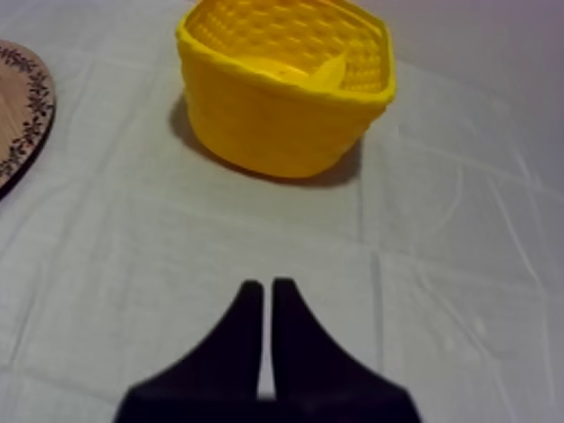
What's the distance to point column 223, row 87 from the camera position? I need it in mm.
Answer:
It's 314 mm away.
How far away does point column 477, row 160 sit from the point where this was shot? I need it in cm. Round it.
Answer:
It's 49 cm away.
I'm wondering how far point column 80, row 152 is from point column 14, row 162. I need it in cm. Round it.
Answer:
Estimated: 6 cm.
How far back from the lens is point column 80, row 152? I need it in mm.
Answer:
About 341 mm.
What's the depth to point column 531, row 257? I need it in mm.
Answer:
It's about 406 mm away.
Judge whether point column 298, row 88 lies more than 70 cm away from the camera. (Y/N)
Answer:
N
